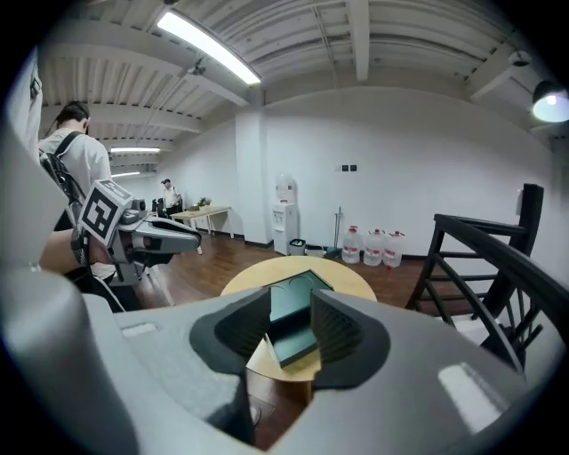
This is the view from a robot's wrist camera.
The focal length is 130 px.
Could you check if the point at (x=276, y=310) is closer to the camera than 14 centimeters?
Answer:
No
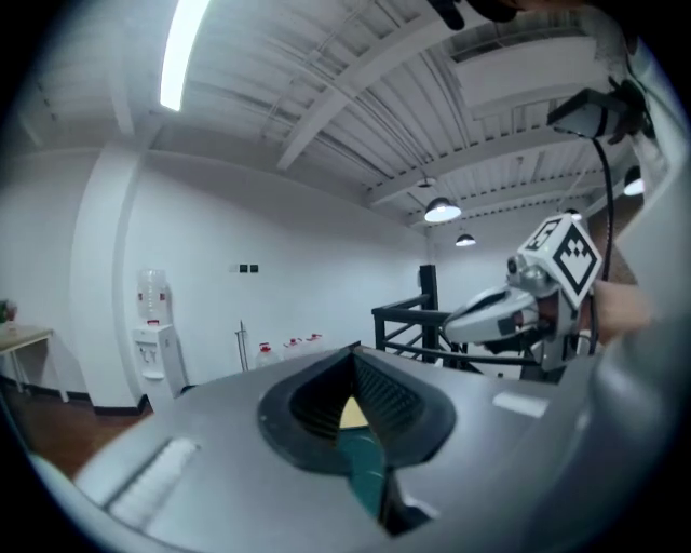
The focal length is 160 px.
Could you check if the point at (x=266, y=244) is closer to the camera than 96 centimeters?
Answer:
No
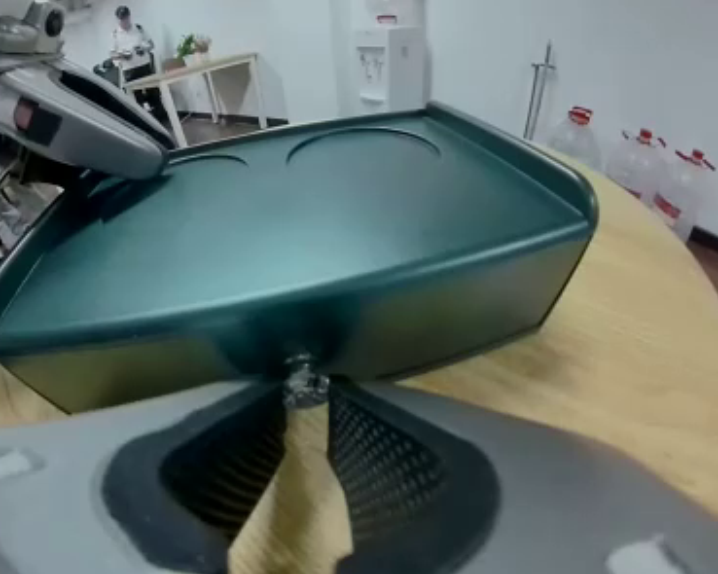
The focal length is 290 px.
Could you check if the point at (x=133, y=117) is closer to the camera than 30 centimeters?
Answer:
Yes
